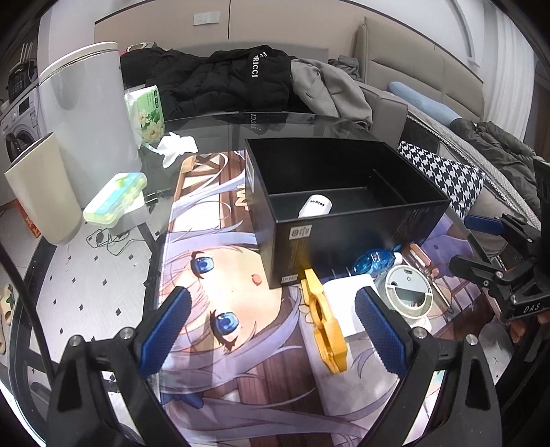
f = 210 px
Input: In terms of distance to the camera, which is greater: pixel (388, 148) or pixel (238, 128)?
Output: pixel (238, 128)
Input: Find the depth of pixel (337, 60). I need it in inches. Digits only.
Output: 40.5
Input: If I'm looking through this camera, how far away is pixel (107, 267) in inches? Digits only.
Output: 24.5
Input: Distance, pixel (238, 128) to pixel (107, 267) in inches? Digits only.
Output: 27.8
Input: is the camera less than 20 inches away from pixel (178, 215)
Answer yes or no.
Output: yes
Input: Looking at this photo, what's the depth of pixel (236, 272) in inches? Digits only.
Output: 6.8
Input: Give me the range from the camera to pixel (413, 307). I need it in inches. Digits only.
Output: 5.0
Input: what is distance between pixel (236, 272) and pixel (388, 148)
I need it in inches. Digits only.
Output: 8.8
